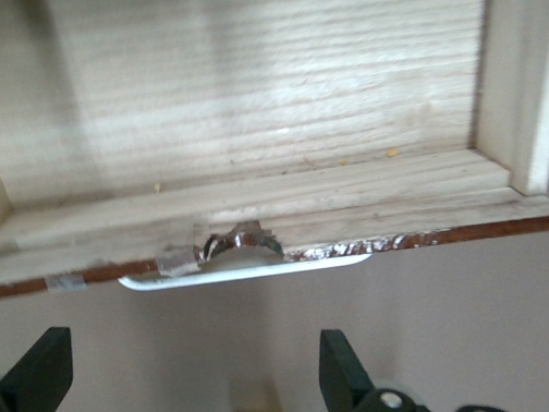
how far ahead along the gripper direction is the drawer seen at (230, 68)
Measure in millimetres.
approx. 89 millimetres
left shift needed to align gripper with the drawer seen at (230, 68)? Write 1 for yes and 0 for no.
0
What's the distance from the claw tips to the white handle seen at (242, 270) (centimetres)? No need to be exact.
approx. 10 centimetres
